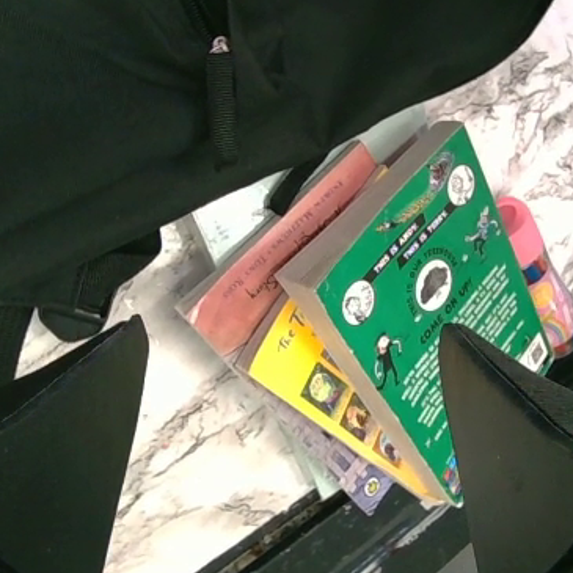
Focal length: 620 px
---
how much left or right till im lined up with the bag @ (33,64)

Left 9.4 centimeters.

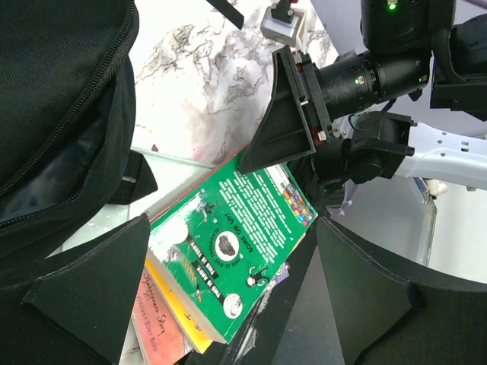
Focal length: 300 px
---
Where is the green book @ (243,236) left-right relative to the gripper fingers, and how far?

Right 0.5 centimeters.

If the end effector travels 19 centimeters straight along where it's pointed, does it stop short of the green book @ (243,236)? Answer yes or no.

No.

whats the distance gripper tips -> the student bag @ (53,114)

Approximately 11.1 centimeters.

